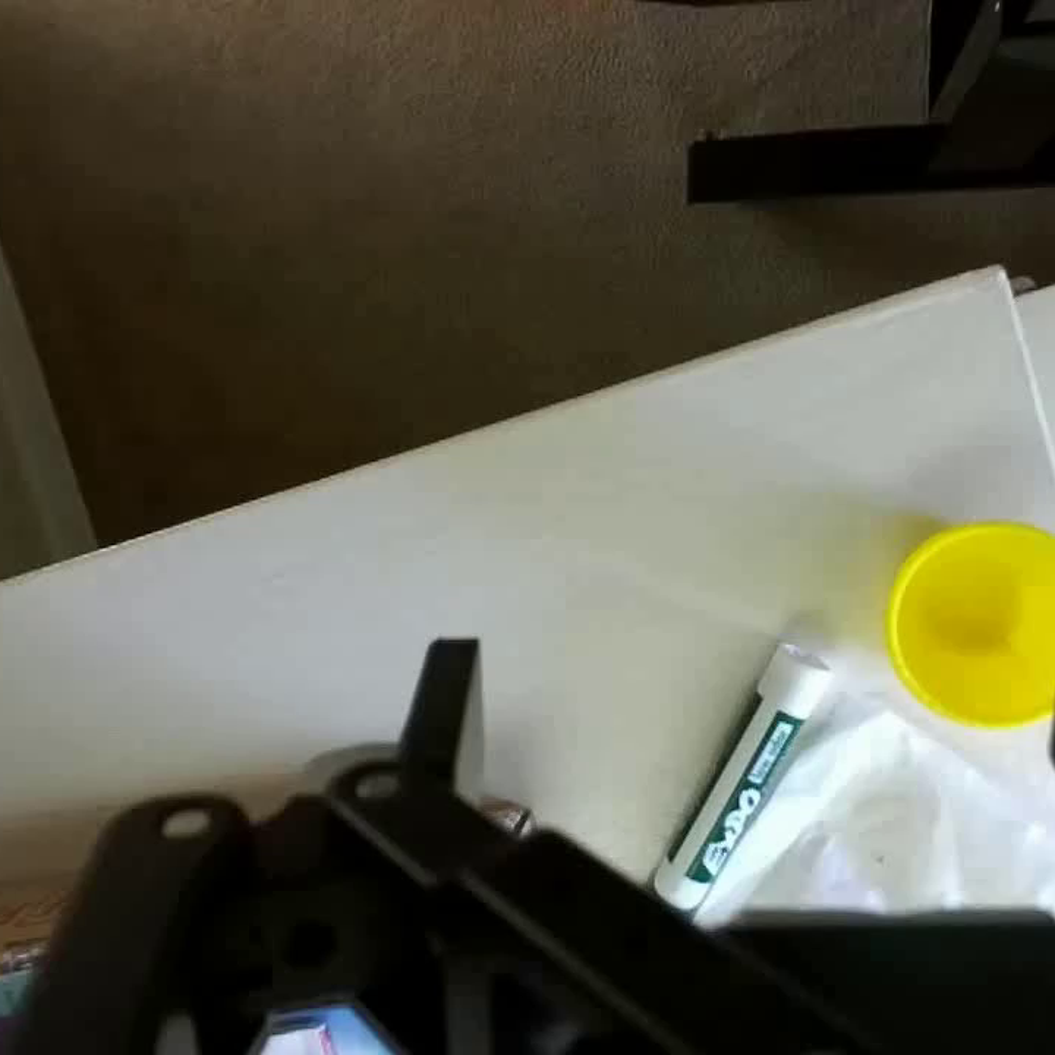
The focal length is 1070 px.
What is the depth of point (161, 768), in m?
0.397
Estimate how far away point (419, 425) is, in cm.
143.1
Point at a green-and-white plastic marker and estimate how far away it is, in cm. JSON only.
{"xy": [790, 690], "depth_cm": 33.2}
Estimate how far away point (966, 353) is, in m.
0.323
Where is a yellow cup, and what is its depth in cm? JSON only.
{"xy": [992, 588], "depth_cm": 32.8}
